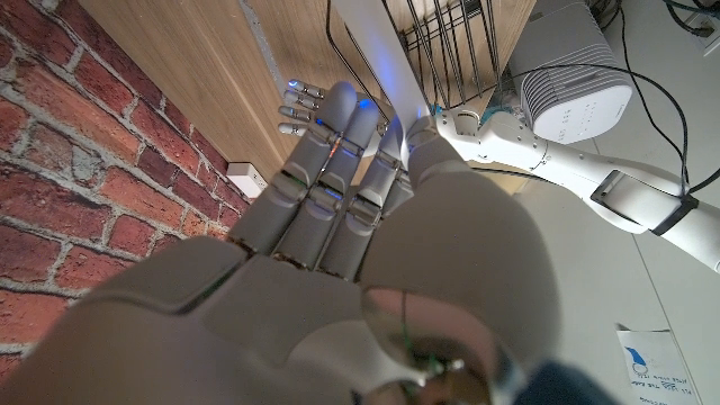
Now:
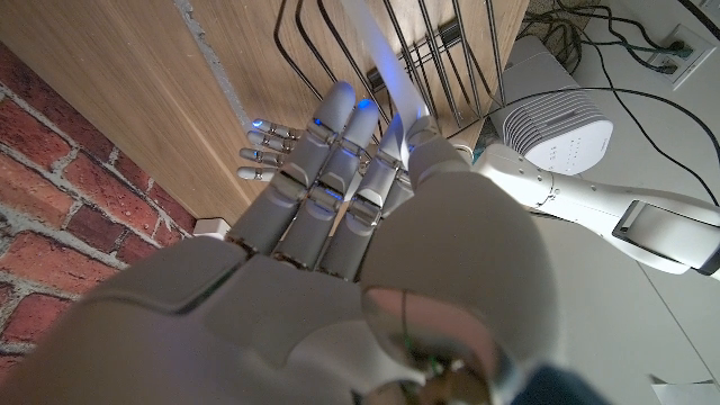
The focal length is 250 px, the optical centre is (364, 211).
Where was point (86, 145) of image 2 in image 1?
[143, 93]
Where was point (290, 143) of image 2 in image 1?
[320, 102]
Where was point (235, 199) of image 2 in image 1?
[263, 146]
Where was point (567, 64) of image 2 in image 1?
[603, 16]
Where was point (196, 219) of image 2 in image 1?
[228, 163]
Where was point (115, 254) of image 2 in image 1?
[171, 189]
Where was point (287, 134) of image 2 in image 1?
[318, 94]
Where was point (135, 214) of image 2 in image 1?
[182, 156]
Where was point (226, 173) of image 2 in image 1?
[256, 122]
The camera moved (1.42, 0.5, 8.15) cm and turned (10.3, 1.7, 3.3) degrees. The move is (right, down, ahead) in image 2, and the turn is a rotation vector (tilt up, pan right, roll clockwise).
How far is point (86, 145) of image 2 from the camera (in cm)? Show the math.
In image 1: (143, 93)
Lens distortion: small, but non-square pixels can throw off triangulation
Estimated depth ≈ 43.0 cm
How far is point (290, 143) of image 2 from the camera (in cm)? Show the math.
In image 1: (320, 102)
Lens distortion: small, but non-square pixels can throw off triangulation
Estimated depth ≈ 38.5 cm
